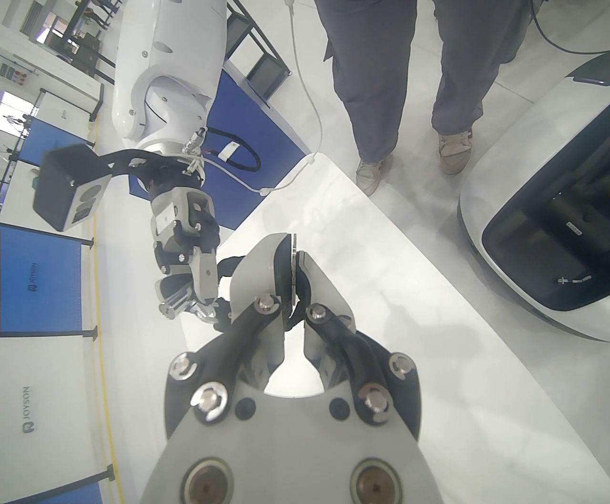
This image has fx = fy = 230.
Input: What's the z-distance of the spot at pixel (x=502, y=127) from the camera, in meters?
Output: The spot at pixel (x=502, y=127) sits about 0.84 meters away.
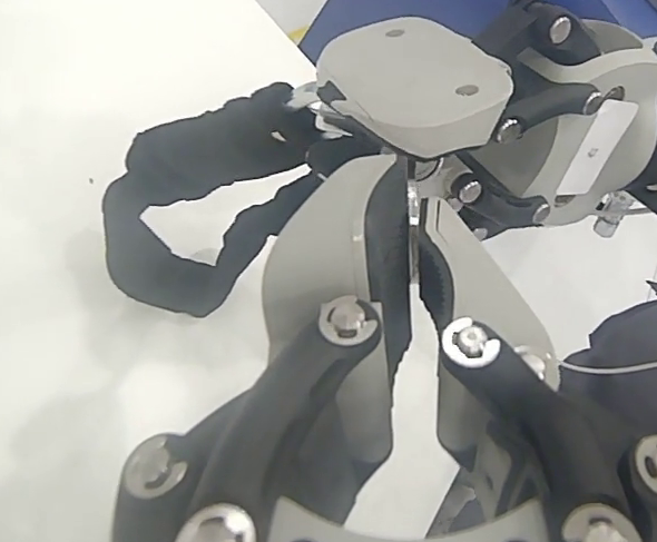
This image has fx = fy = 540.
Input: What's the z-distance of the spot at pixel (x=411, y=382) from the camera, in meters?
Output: The spot at pixel (x=411, y=382) sits about 0.43 meters away.
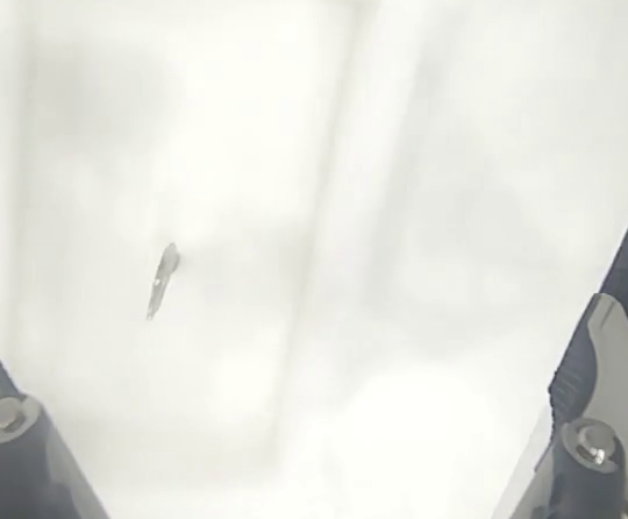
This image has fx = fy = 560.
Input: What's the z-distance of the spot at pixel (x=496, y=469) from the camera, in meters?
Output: The spot at pixel (x=496, y=469) sits about 0.34 meters away.
